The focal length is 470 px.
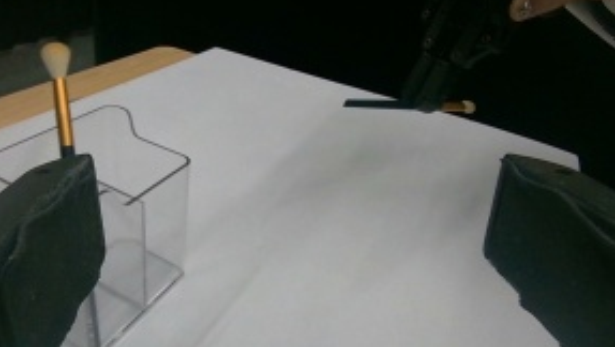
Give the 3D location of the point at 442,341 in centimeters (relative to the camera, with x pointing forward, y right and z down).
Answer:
(29.1, 8.3, 10.4)

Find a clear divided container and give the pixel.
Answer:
(131, 206)

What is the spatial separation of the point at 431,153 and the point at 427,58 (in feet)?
0.572

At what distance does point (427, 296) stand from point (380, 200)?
0.116 m

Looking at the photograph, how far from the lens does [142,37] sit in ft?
4.828

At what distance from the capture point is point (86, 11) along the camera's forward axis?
8.376 ft

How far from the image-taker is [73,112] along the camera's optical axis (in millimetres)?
465

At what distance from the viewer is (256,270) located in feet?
1.029

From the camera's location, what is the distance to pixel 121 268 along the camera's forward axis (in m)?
0.224

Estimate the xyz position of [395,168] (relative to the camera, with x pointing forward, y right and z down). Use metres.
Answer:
(0.476, 0.086, -0.005)

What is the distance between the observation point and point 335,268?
332mm

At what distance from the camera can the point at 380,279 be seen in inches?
12.99

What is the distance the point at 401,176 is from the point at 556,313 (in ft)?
1.254

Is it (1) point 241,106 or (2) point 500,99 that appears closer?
(1) point 241,106

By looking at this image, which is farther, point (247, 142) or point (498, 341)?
point (247, 142)

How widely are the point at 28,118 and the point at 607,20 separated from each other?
1.675 ft

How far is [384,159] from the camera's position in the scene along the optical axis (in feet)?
1.610

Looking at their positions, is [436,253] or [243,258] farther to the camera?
[436,253]
